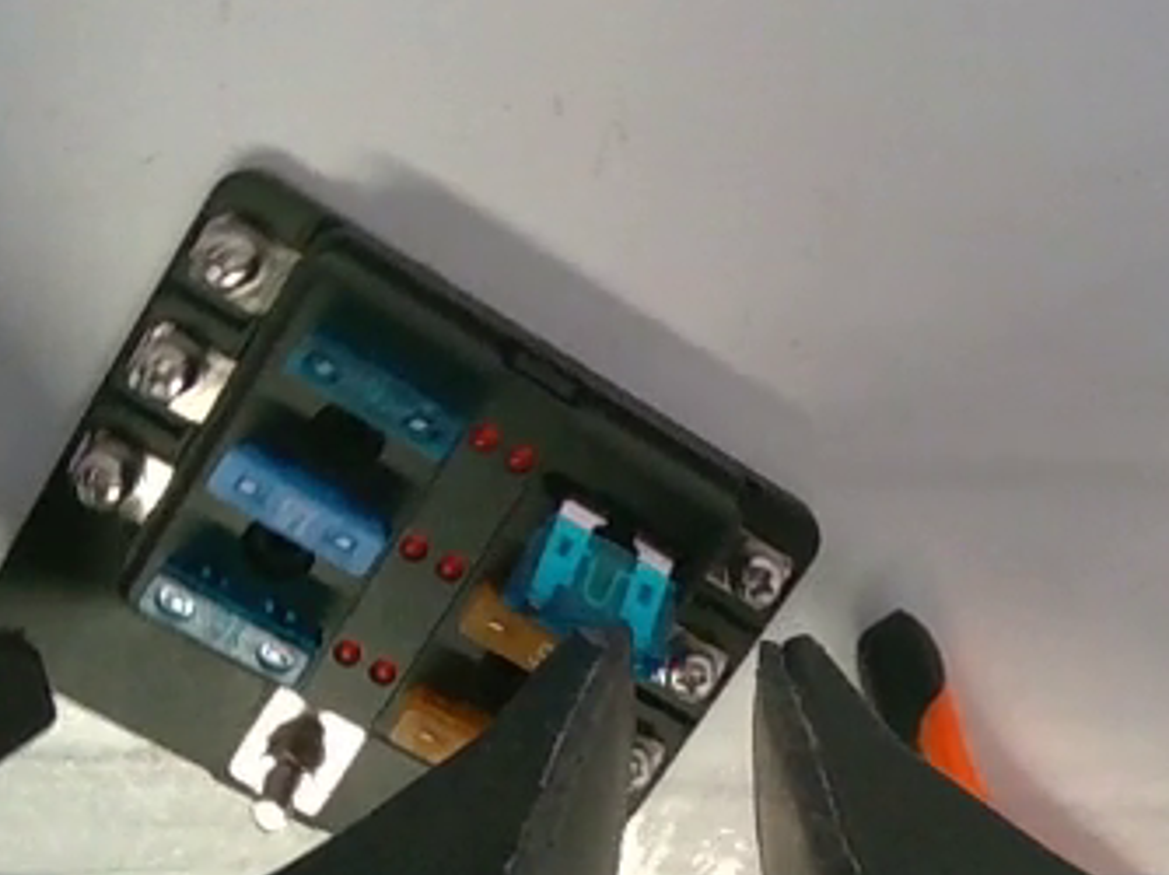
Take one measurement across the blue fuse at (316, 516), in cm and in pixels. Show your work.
True size ≈ 2.2 cm
Edges: (217, 460), (378, 552)
Size in pixels = sqrt((378 - 217)^2 + (552 - 460)^2) = 185 px
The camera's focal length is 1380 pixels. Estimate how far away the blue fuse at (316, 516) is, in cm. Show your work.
Depth = focal length * true size / size in pixels = 1380 * 2.2 / 185 = 16.4 cm
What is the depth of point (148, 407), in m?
0.16
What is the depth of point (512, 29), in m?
0.16
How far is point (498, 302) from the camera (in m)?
0.17
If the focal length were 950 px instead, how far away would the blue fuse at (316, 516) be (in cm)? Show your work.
Depth = focal length * true size / size in pixels = 950 * 2.2 / 185 = 11.3 cm
